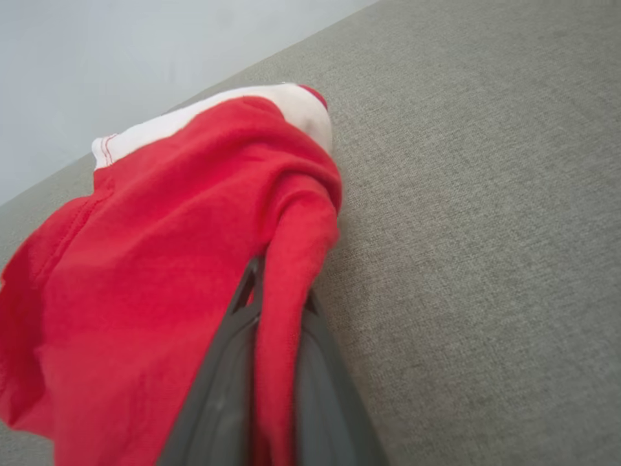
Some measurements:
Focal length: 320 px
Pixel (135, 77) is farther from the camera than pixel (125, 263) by 37.5cm.
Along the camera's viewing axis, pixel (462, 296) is 12.3cm out.
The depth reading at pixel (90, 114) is 50.1cm.
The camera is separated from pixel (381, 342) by 12.2cm.
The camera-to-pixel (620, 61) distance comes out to 16.8cm.
